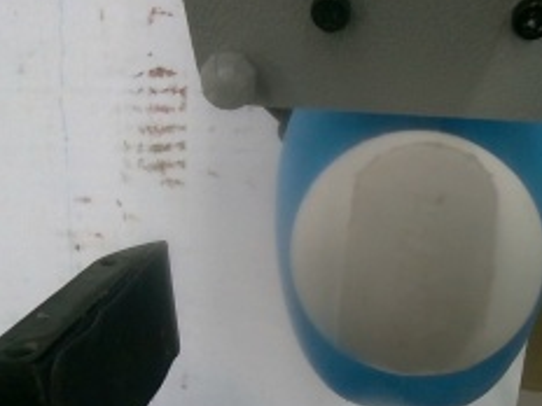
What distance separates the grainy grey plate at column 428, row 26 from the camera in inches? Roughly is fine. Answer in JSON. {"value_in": 2}
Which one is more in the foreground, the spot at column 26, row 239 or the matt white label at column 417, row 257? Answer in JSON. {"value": "matt white label at column 417, row 257"}
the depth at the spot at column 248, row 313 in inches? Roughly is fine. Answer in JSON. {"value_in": 13}
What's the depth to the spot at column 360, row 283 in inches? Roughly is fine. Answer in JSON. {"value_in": 2}
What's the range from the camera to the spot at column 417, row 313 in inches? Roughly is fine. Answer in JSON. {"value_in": 2}
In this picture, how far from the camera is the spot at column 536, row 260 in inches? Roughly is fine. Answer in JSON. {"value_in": 2}
